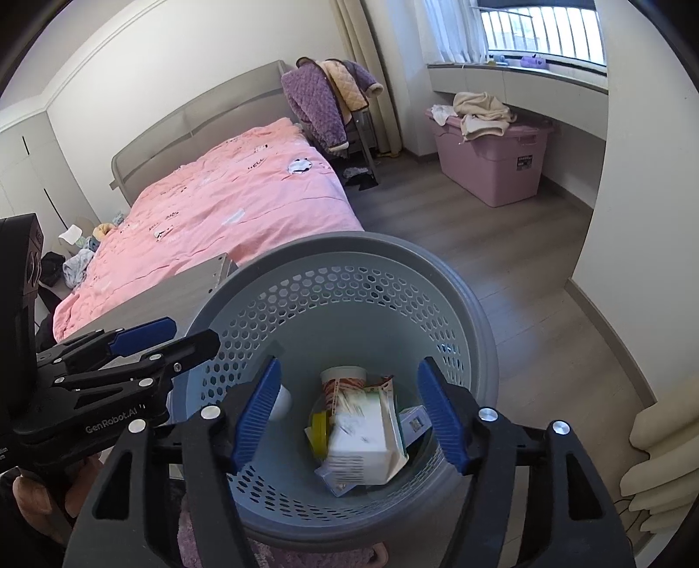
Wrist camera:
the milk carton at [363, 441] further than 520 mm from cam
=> no
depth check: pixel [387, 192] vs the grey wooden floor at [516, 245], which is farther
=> The more distant is pixel [387, 192].
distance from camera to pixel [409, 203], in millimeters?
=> Close to 1476 mm.
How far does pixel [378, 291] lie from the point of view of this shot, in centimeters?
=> The camera is 27.8 cm from pixel [378, 291].
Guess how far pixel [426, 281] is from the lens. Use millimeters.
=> Approximately 213 mm.
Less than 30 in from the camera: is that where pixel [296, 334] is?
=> yes
